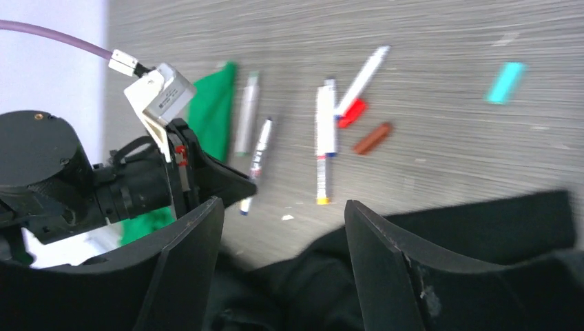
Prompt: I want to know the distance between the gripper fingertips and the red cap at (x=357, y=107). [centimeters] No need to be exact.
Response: 18cm

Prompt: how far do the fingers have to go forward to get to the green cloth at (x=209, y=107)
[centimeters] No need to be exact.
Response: 26cm

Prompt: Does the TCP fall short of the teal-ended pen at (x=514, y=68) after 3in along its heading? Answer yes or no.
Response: yes

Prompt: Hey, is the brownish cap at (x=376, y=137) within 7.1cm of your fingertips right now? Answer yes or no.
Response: no

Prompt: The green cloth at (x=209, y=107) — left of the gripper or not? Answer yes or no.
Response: yes

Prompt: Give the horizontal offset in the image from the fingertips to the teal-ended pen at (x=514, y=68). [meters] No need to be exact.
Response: 0.17m to the right

